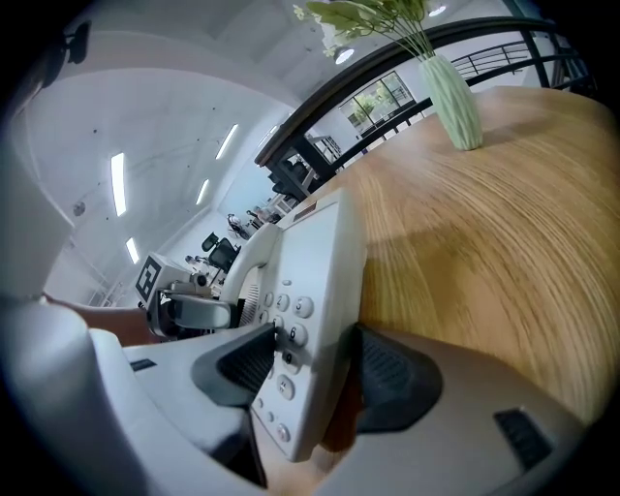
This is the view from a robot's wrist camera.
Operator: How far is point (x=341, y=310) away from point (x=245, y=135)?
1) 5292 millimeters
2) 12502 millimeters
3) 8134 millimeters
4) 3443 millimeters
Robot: 1
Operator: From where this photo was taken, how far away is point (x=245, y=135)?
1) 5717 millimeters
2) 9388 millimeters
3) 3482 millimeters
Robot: 3
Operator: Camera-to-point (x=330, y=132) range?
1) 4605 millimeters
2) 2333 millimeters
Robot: 1
